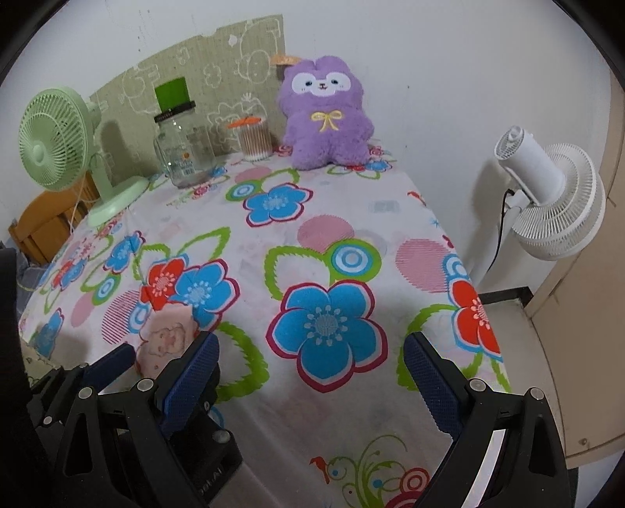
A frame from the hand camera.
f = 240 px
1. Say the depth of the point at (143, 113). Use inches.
~13.7 inches
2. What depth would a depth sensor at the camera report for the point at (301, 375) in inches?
~5.4 inches
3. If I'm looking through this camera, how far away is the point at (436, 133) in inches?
~15.9 inches
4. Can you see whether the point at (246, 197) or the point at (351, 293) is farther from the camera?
the point at (246, 197)
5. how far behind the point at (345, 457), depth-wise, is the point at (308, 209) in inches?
~6.2 inches
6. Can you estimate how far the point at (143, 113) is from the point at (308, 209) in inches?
~18.3 inches
